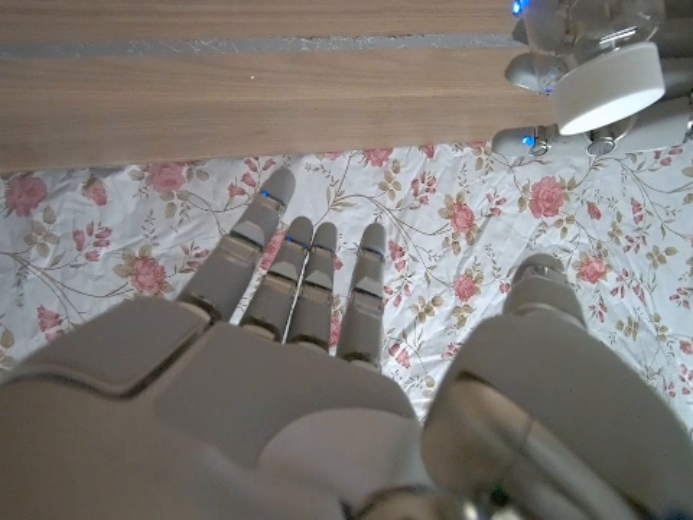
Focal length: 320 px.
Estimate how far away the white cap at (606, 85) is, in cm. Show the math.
Physical size ~ 2.9 cm
Edge pixels: (596, 58), (619, 119)
Apparent size = sqrt((619 - 596)**2 + (119 - 58)**2) = 65 px
Depth = focal length * physical size / apparent size = 320 * 2.9 / 65 = 14.3 cm
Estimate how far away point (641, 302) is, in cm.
70.2
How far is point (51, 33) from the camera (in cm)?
25.9
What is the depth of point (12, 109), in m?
0.339
